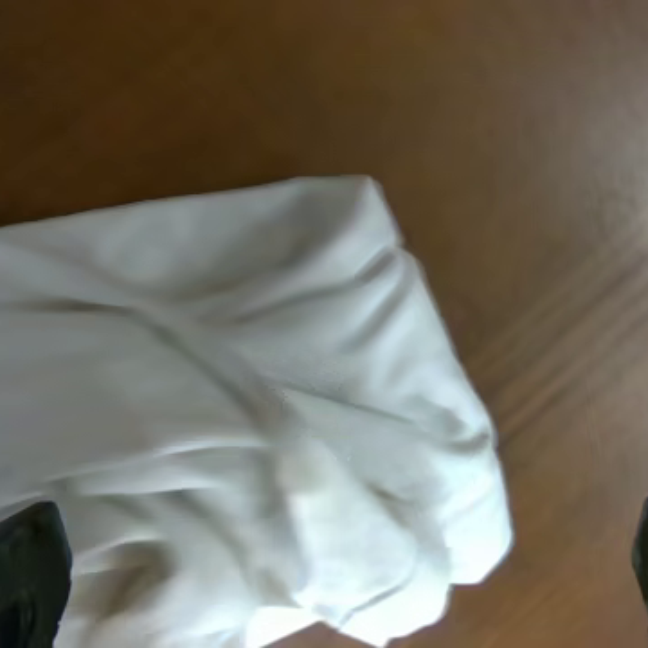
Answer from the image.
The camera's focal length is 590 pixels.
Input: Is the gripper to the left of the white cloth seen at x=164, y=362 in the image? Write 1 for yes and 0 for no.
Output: 0
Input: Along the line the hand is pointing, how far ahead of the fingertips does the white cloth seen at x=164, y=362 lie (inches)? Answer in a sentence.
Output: Along where the gripper points, the separation between its tips and the white cloth seen at x=164, y=362 is 3.5in.
